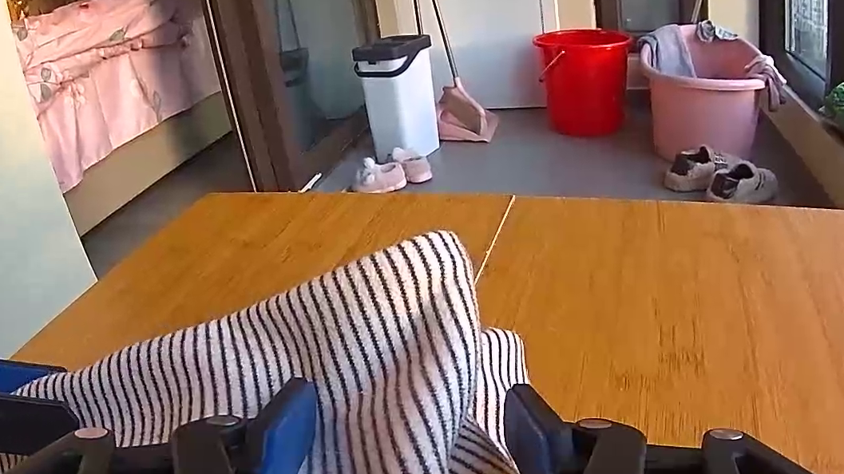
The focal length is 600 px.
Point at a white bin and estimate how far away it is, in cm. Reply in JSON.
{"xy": [393, 69], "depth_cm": 172.8}
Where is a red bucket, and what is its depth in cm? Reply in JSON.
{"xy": [584, 62], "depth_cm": 178.2}
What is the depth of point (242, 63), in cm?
146.1
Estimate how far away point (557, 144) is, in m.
1.88
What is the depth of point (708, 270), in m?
0.29
